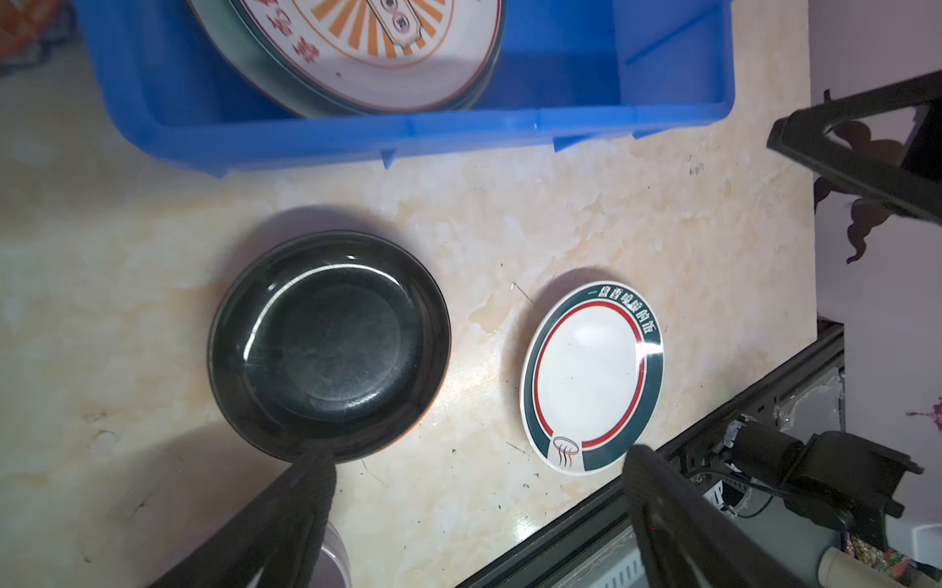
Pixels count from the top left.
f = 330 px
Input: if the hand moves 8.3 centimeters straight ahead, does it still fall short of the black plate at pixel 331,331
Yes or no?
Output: Yes.
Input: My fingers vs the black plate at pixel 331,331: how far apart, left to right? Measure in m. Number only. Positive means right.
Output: -0.099
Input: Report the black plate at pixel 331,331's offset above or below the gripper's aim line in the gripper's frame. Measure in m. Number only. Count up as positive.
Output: -0.046
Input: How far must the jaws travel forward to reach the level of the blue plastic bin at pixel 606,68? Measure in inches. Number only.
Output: 12.1
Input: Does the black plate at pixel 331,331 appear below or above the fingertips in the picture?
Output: Above.
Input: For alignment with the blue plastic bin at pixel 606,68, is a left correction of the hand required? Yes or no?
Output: No.
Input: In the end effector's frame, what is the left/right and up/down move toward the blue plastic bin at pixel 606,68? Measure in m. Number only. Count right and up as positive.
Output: (0.132, 0.118)
